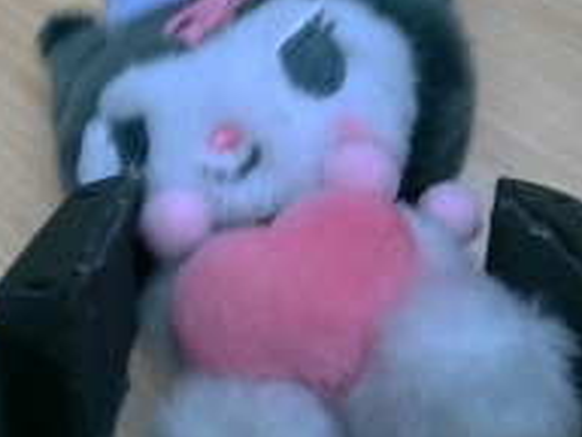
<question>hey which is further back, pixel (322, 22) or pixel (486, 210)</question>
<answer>pixel (486, 210)</answer>
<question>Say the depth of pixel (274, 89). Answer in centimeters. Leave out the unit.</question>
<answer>8.7</answer>
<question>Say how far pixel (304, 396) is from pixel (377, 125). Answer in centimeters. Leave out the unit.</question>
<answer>3.7</answer>
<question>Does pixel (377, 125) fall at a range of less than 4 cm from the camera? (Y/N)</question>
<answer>N</answer>
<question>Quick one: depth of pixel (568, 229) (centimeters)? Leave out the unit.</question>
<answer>8.2</answer>
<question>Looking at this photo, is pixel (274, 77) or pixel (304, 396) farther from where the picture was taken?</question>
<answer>pixel (274, 77)</answer>
